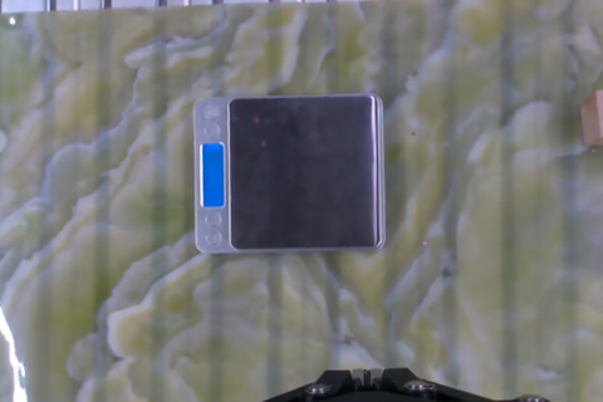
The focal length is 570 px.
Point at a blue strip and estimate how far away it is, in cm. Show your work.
Position in the image: (211, 150)
Edge pixels: (212, 143), (212, 206)
Span in pixels = 206 − 143 = 63 px
Physical span ≈ 4.2 cm
Depth = focal length × physical span / span in pixels = 570 × 4.2 / 63 = 38.0 cm
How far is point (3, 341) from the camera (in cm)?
39.9
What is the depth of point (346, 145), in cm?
37.8
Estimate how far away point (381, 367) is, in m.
0.389
